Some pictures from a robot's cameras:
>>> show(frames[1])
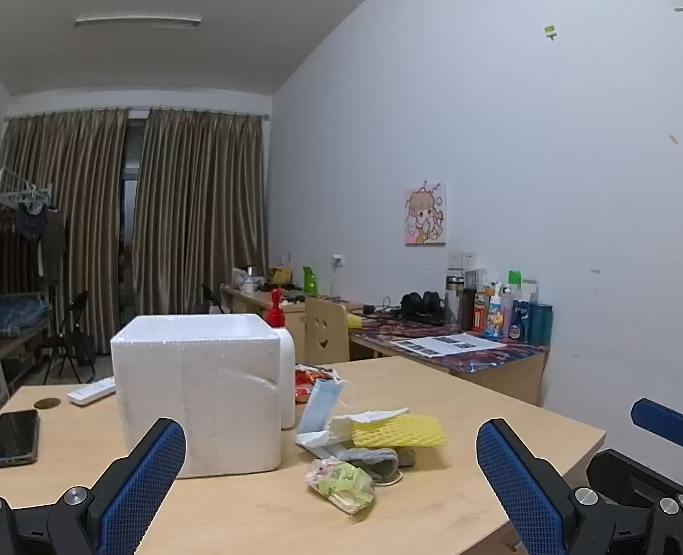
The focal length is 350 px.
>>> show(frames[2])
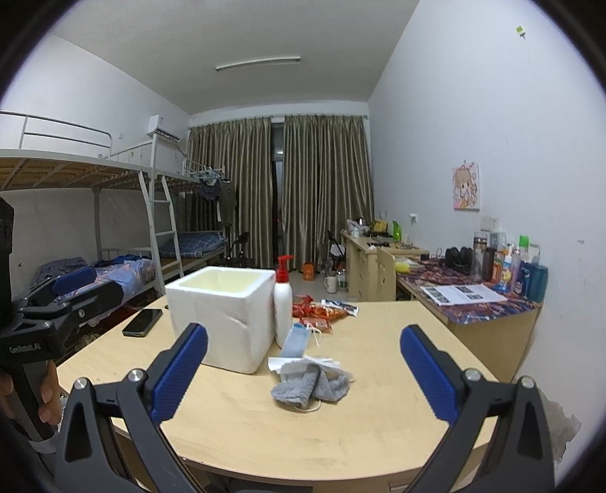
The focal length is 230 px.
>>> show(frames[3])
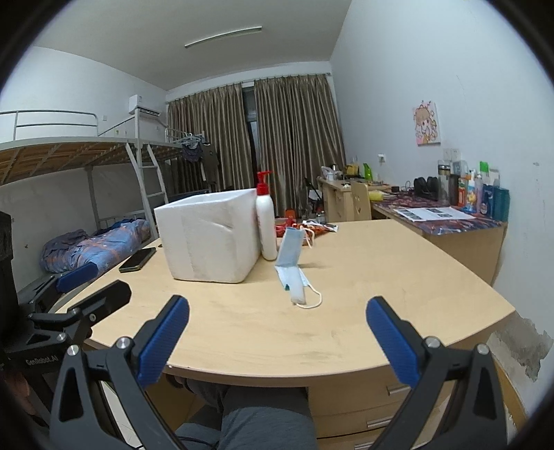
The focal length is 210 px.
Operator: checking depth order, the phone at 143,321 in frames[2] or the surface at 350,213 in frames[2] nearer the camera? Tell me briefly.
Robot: The phone at 143,321 in frames[2] is closer to the camera.
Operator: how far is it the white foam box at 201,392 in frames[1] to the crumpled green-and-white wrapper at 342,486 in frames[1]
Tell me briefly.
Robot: Roughly 16.9cm in a straight line.
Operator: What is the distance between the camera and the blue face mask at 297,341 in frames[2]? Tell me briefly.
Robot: Roughly 42.3cm.
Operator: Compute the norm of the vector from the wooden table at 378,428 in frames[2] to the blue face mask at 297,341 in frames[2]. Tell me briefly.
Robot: Roughly 22.3cm in a straight line.
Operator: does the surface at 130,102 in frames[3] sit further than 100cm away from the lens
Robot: yes
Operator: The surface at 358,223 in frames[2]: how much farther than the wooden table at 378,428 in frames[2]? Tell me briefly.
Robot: Around 303.7cm deeper.
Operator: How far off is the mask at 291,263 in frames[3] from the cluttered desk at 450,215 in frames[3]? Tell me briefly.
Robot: About 74.5cm.
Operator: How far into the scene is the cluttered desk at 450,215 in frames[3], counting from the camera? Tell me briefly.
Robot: I'd estimate 66.3cm.
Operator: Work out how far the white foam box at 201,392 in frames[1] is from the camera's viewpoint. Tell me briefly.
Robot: Estimated at 31.7cm.
